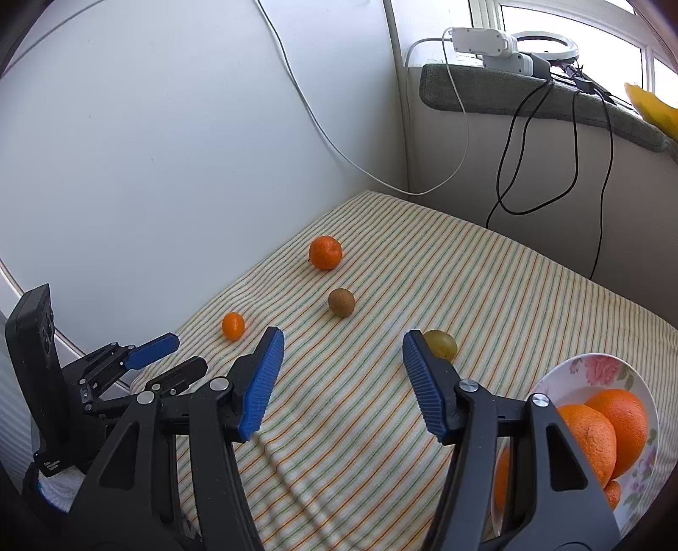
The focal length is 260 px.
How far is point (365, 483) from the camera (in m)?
0.133
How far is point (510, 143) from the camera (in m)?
0.294
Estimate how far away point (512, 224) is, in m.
0.358
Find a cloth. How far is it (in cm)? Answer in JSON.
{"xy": [342, 467], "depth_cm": 14.5}
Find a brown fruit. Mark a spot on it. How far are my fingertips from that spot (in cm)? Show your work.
Where the fingertips would meet: pixel (342, 339), depth ≈ 12.9 cm
Brown fruit: pixel (342, 303), depth ≈ 23.8 cm
Ahead = object depth - fingertip depth = 23.8 - 12.9 = 10.9 cm
Right of the fingertips ≈ 0.1 cm
Down from the fingertips ≈ -0.4 cm
Total distance = √(ahead² + right² + down²) = √(10.9² + 0.1² + (-0.4)²) = 10.9 cm
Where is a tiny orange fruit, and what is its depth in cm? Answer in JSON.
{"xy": [232, 324], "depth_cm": 24.0}
